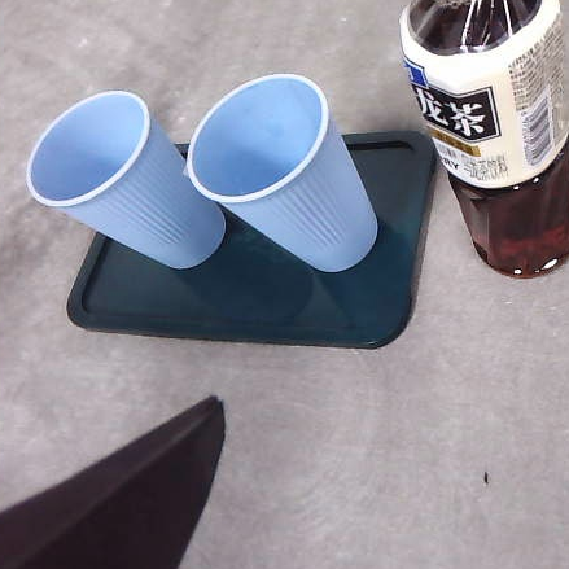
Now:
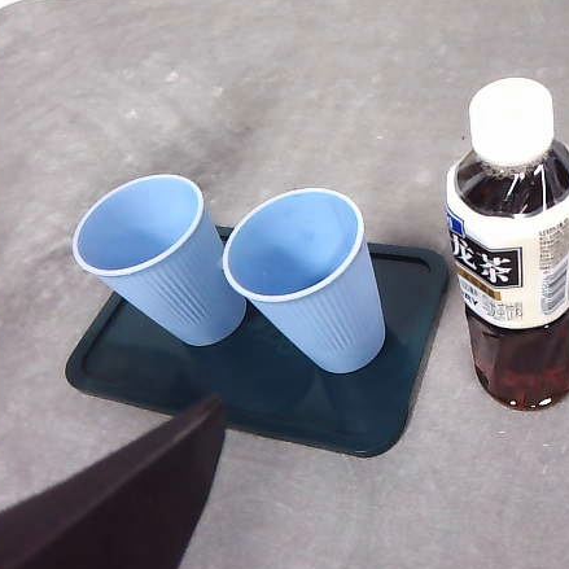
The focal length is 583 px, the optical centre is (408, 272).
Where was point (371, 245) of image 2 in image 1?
[347, 136]
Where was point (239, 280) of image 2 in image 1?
[208, 186]
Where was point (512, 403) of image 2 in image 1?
[517, 272]
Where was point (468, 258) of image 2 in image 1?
[438, 113]
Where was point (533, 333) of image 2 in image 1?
[523, 190]
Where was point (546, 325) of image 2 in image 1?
[535, 179]
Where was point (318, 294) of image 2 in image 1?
[291, 186]
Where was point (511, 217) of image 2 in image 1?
[473, 51]
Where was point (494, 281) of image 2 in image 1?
[469, 135]
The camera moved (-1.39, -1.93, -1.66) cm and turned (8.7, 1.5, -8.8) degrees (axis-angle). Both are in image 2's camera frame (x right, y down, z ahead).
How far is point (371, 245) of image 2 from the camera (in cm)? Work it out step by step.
Same point in image 1: (347, 136)
Lens distortion: small
Corrected for the turn = (347, 136) rotated by (-8.7, -1.5, 8.8) degrees = (348, 218)
Parallax in y = 218 - 245 = -27 px
Pixels from centre = 218 - 272 = -54 px
Depth = (focal length * move down - pixels from centre * move ahead) / parallax = (583 * (-1.93) - (-54) * (-1.66)) / (-27) = (-1125.19 - 89.64) / (-27) = -1214.83 / (-27) = 45.0 cm
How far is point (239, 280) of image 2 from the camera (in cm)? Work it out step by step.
Same point in image 1: (208, 186)
Lens distortion: small
Corrected for the turn = (208, 186) rotated by (-8.7, -1.5, 8.8) degrees = (203, 244)
Parallax in x = 203 - 239 = -36 px
Pixels from centre = 203 - 408 = -205 px
Depth = (focal length * move right - pixels from centre * move ahead) / parallax = (583 * (-1.39) - (-205) * (-1.66)) / (-36) = (-810.37 - 340.3) / (-36) = -1150.67 / (-36) = 32.0 cm
